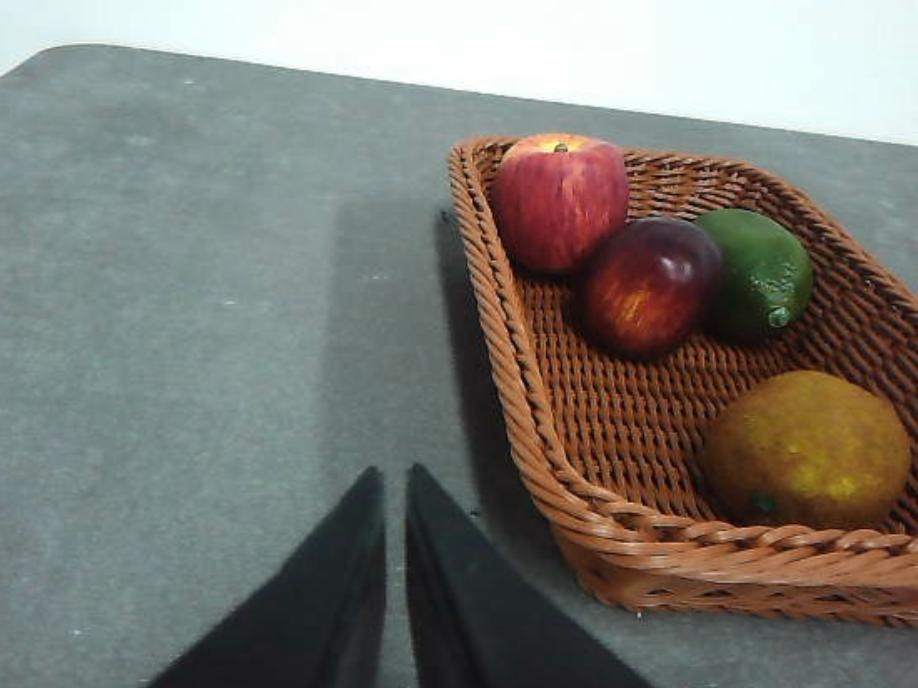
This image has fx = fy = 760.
If a laser pointer held at the red apple put its dot on the yellow-brown fruit, in which direction across the image was it shining, right or left?
right
If objects are stored in an array ordered by image column, with index 0 at the left, which gets index 0: the red apple or the green fruit at column 760, row 273?
the red apple
Would turning the camera right swing it toward or away from the yellow-brown fruit?
toward
A gripper starting at the camera moves straight at a fixed speed. Which of the red apple or the yellow-brown fruit takes more time to reach?
the red apple
